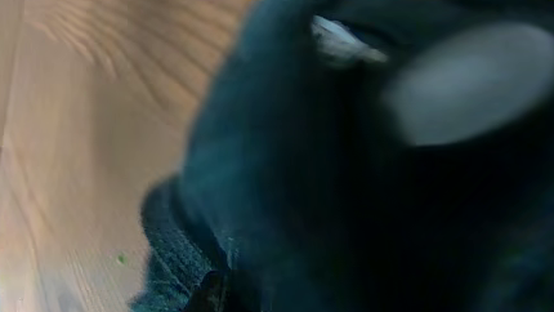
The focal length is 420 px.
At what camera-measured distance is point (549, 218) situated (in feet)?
0.320

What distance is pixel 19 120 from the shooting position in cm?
60.5

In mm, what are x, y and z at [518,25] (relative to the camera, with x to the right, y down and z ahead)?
(58, -31, 103)

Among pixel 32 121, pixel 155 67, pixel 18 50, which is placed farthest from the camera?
pixel 18 50

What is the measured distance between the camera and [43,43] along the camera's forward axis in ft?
1.722

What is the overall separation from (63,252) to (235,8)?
30.8cm

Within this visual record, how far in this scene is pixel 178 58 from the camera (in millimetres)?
241

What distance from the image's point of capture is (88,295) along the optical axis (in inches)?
12.81

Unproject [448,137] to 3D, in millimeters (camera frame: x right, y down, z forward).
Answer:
(45, -5, 113)

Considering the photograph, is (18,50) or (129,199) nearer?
(129,199)

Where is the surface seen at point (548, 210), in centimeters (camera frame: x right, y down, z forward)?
(6.1, 1.2, 9.8)

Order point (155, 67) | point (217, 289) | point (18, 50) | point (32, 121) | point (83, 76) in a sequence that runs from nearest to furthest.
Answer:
point (217, 289), point (155, 67), point (83, 76), point (32, 121), point (18, 50)

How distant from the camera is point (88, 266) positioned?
0.330 meters

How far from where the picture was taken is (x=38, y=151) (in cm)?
49.8

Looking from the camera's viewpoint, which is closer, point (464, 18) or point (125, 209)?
point (464, 18)

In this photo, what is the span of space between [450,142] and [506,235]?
0.026 metres

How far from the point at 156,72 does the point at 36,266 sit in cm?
33.5

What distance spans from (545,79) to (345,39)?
0.058 metres

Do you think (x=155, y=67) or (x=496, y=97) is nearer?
(x=496, y=97)

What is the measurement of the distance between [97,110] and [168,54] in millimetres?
127

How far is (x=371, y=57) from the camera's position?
0.430 feet

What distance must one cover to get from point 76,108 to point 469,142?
0.370m

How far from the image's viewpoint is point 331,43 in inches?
5.49
